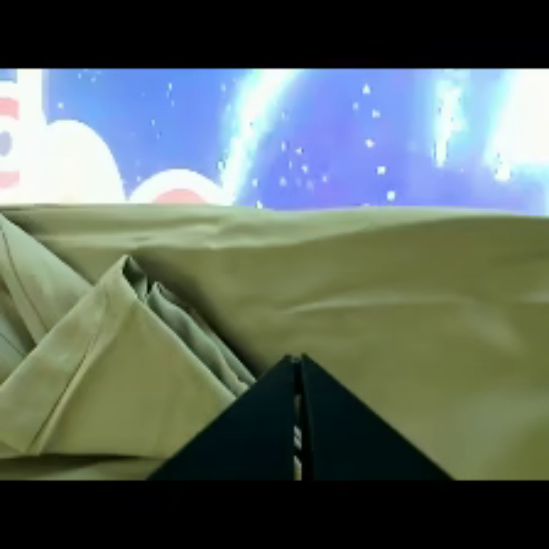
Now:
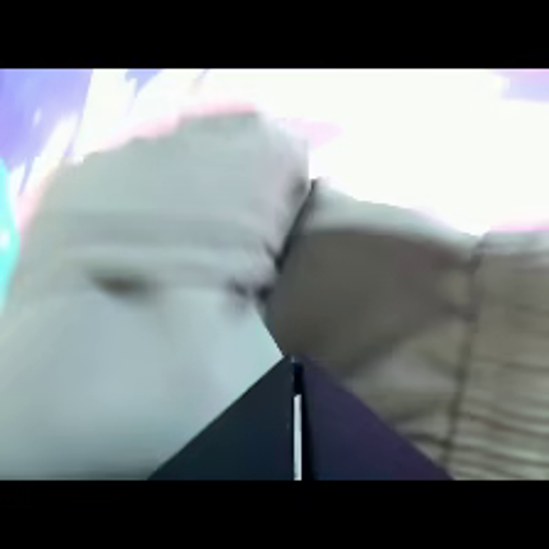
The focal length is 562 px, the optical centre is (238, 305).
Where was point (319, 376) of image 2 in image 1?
on the gripper
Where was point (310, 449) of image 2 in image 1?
on the gripper
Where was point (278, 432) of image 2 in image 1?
on the gripper
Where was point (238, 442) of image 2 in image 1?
on the gripper
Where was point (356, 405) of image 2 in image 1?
on the gripper
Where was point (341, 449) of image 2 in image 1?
on the gripper
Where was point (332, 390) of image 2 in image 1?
on the gripper
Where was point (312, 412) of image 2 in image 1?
on the gripper
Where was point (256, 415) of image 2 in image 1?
on the gripper
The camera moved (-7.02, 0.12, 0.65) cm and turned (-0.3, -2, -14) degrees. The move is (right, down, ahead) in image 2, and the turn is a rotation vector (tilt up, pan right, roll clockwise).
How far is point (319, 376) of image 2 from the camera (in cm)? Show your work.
In image 1: it moves with the camera, so can't triangulate
Estimated depth ≈ 14.7 cm
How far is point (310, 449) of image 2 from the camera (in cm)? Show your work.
In image 1: it moves with the camera, so can't triangulate
Estimated depth ≈ 11.7 cm
